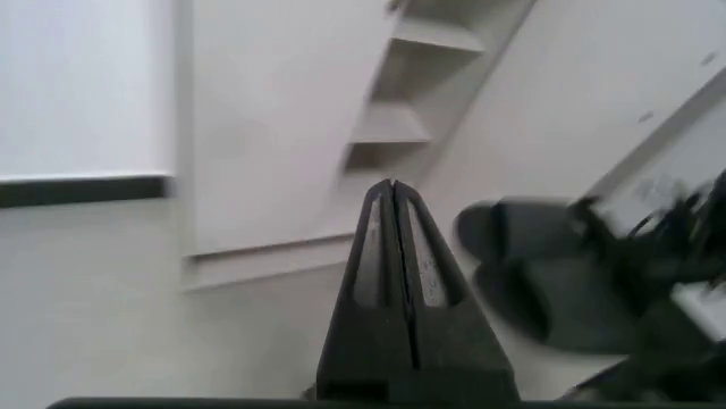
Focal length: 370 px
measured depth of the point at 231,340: 62.5 centimeters
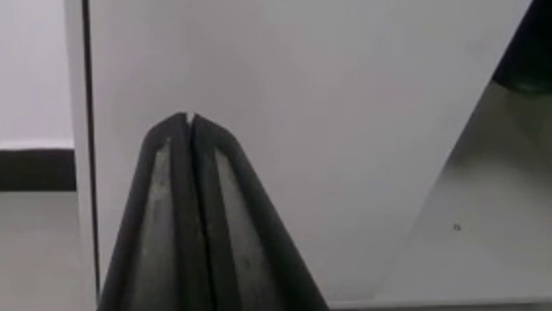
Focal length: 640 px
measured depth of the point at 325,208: 37.6 centimeters
